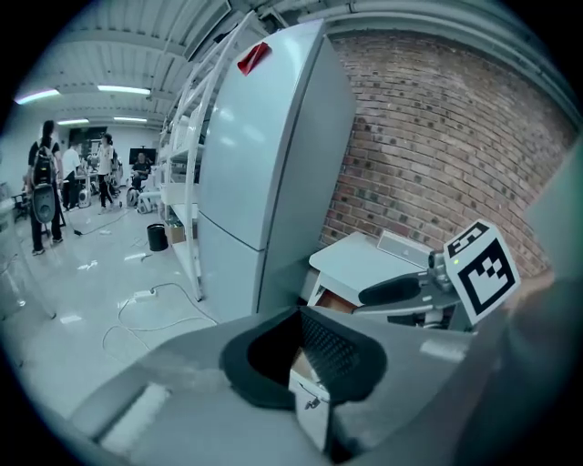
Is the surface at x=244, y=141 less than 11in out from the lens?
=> No.
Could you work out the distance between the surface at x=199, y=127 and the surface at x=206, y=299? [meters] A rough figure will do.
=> 1.06m.
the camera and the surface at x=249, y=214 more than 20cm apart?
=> Yes.
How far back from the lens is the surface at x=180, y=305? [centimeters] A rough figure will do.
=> 74cm.
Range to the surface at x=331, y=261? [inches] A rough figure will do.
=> 14in.
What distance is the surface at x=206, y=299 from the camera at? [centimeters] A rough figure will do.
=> 83cm.
